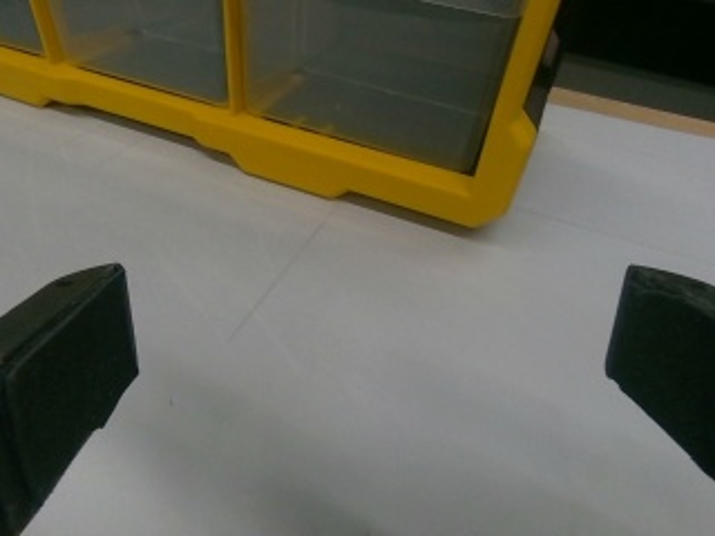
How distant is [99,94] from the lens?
0.252 m

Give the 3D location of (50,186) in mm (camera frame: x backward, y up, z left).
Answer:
(-219, 39, 145)

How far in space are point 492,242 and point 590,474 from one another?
0.340 feet

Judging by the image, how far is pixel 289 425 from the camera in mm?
145

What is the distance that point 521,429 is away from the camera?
15.2 centimetres

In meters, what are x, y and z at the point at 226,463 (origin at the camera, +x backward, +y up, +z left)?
(-0.134, -0.055, 0.037)

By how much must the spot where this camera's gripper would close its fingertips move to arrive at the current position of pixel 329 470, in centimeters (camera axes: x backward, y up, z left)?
(-2.3, -4.8, 1.0)

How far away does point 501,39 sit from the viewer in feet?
0.563

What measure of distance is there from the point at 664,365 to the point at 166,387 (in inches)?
5.19

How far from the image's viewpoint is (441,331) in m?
0.178

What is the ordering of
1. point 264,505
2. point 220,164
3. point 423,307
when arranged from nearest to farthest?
point 264,505, point 423,307, point 220,164

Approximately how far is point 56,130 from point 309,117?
14.8 cm

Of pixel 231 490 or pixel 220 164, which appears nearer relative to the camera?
pixel 231 490

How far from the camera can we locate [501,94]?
0.176 meters

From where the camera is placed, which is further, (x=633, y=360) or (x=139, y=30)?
(x=139, y=30)

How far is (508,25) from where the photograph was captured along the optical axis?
16.7cm

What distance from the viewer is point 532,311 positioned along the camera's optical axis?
0.624ft

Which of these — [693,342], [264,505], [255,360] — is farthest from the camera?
[255,360]

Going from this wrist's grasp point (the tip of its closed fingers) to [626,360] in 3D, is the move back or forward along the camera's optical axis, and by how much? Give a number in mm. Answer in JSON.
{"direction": "back", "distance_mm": 23}

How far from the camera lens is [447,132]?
0.201 metres

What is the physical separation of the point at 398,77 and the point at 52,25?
0.634ft

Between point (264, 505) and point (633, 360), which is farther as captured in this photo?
point (264, 505)

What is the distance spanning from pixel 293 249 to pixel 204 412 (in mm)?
80

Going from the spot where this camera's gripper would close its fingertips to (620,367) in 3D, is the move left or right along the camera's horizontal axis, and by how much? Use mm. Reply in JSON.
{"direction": "right", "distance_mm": 46}

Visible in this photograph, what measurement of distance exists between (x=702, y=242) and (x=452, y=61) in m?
0.150

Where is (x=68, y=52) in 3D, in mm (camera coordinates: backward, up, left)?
(-255, 118, 158)

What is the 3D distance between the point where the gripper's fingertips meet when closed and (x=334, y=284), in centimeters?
7.8
